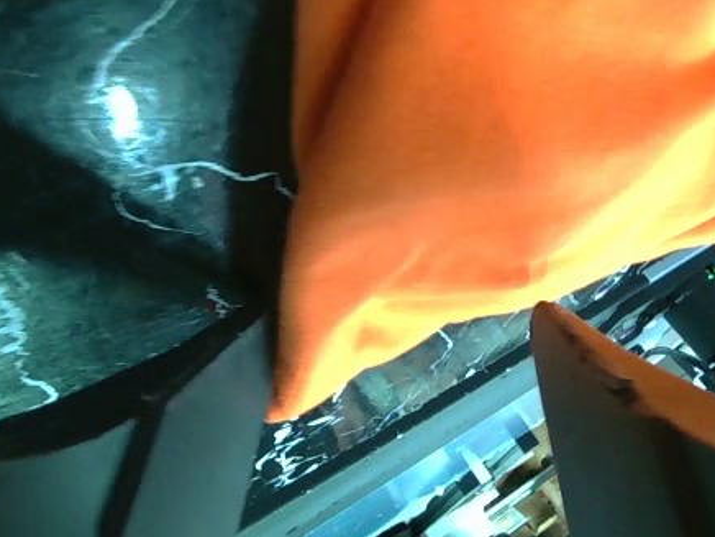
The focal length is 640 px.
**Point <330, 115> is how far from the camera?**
9.8 cm

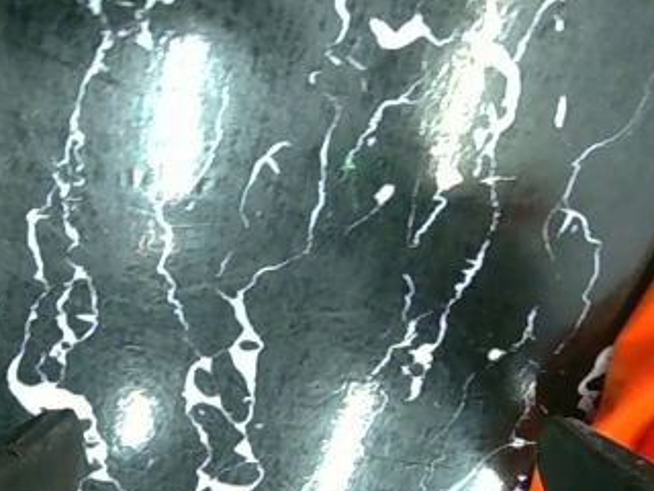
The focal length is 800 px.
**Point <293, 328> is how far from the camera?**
26.0 cm

